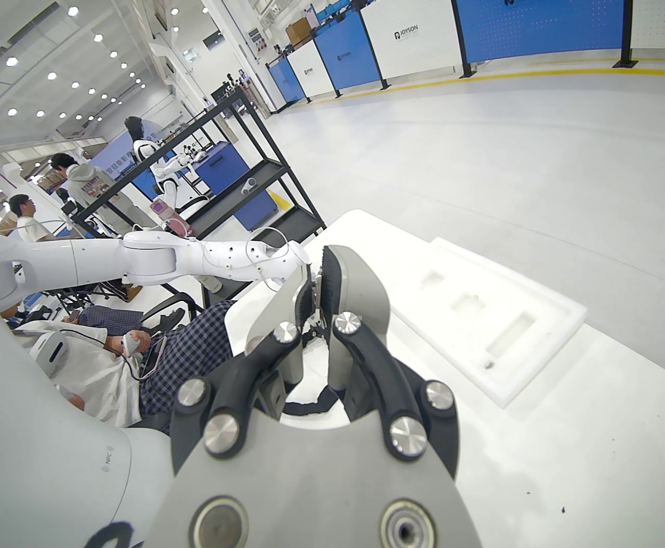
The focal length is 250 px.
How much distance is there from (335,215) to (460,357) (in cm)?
170.8

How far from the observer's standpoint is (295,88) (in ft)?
17.18

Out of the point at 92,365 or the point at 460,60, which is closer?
the point at 92,365

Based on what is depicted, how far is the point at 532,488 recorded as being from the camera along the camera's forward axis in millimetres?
287

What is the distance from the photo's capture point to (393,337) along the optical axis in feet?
1.72

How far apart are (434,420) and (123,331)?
75.05 inches

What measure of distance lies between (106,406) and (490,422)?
39.74 inches

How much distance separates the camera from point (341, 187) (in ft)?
7.54

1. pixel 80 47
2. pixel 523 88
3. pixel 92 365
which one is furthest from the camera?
pixel 80 47

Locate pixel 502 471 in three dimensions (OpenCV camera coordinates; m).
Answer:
(0.252, 0.297, 0.314)

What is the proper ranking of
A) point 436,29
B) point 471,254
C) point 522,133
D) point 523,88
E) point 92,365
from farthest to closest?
point 436,29, point 523,88, point 522,133, point 92,365, point 471,254

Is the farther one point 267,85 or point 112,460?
point 267,85

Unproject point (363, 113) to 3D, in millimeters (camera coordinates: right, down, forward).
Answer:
(553, -2100, 3447)

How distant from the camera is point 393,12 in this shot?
275.5cm

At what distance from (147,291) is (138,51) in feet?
18.91

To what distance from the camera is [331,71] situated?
13.760ft

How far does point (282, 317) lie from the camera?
0.312 ft

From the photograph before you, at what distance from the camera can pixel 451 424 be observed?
0.06 m

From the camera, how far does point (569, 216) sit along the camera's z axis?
3.607 ft

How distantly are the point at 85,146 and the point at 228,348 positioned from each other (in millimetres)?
6946

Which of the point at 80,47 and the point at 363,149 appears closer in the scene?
the point at 363,149

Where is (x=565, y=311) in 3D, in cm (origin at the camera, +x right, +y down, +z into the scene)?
(39.2, 8.1, 37.1)

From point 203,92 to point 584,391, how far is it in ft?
24.89
